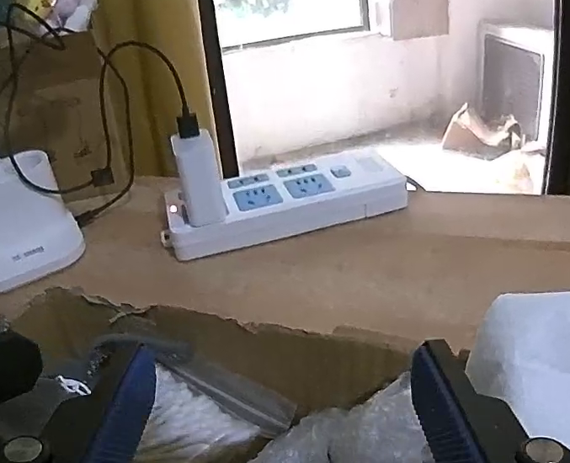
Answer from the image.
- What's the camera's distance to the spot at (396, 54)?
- It's 228.8 centimeters away.
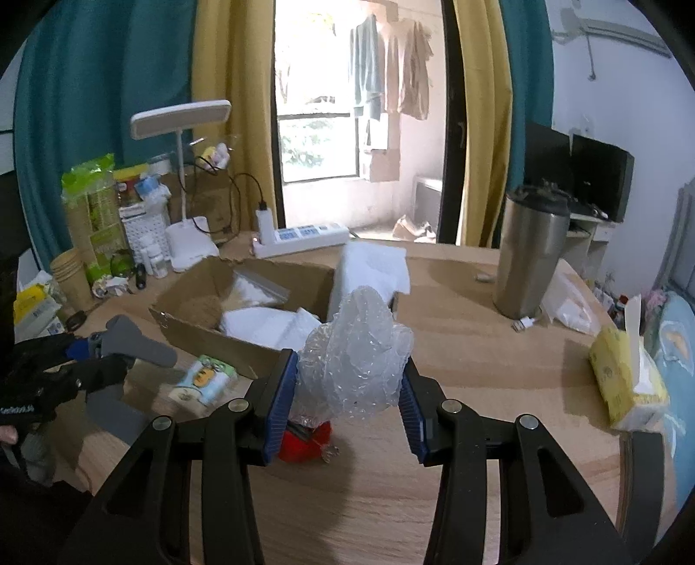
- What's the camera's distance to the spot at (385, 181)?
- It's 239.1 centimeters away.
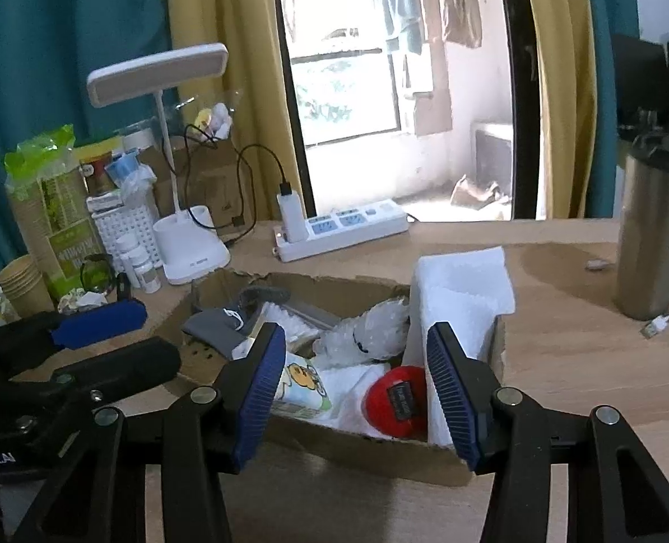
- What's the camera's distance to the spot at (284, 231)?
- It's 48.3 centimeters away.
